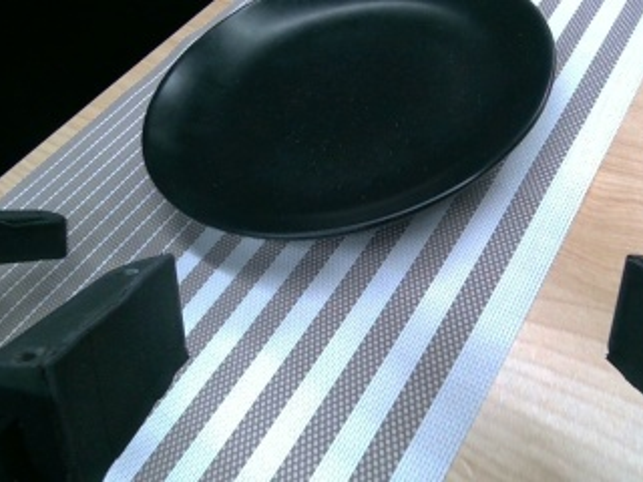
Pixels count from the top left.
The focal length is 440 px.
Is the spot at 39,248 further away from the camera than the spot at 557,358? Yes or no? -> Yes
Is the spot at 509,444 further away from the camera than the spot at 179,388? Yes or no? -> No
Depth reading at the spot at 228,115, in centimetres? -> ~26.0 centimeters
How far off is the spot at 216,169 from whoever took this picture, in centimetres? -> ~23.1 centimeters
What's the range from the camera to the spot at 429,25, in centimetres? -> ~25.1 centimeters
